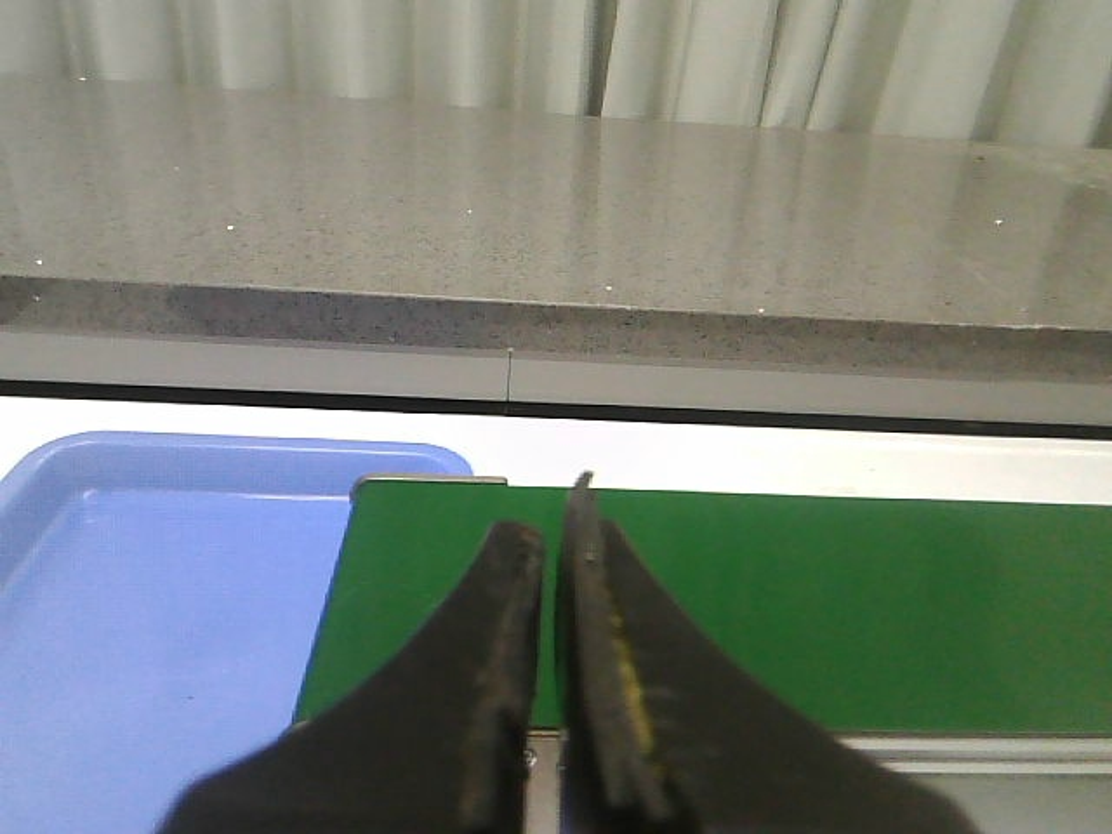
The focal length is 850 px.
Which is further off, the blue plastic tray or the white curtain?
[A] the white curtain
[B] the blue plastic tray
A
